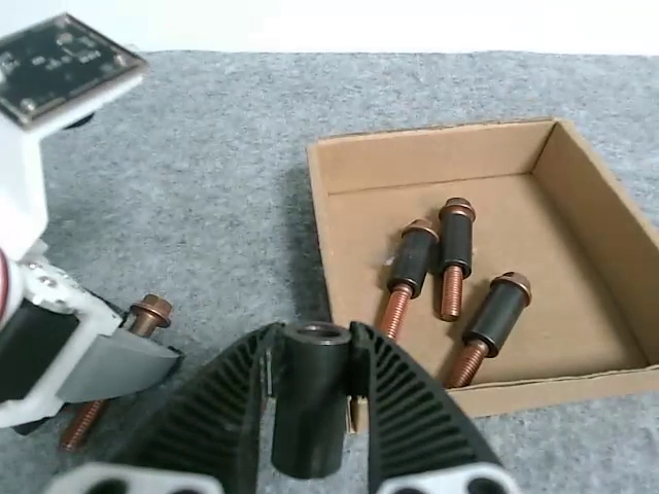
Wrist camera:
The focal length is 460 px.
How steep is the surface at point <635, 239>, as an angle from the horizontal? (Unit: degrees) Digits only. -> 86
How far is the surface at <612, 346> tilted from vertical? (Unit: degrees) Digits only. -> 90
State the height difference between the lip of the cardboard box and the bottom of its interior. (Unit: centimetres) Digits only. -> 3.9
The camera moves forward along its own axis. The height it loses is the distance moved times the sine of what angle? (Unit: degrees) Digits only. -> 49
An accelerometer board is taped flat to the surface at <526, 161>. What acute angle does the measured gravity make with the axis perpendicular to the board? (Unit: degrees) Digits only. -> 87
